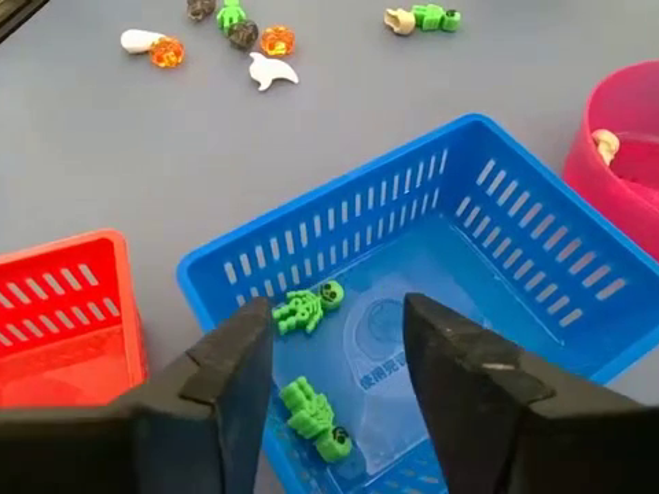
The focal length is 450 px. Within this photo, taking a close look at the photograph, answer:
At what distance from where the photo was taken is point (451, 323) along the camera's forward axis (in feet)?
0.290

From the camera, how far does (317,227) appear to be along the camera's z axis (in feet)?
0.631

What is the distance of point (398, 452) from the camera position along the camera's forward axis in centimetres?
18.3

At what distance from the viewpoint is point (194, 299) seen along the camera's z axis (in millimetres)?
154

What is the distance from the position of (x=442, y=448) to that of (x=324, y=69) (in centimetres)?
27.4

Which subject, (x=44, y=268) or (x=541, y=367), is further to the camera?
(x=44, y=268)

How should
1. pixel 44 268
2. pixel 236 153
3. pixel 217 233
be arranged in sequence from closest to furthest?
pixel 44 268 < pixel 217 233 < pixel 236 153

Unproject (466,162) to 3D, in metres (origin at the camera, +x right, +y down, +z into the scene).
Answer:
(0.064, -0.040, 0.218)

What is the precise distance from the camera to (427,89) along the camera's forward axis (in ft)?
0.986

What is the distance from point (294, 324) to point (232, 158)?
115 mm

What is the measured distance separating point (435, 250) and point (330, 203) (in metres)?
0.075

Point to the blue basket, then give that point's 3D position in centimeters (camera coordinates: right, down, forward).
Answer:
(515, 227), at (8.5, -0.9, 21.2)

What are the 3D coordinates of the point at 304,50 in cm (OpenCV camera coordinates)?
(-1.9, -14.0, 31.7)

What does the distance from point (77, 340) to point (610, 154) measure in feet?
0.967

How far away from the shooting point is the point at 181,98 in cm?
28.7

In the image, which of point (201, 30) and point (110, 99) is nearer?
point (110, 99)

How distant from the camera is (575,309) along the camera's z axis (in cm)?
20.2

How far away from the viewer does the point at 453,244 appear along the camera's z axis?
0.236m
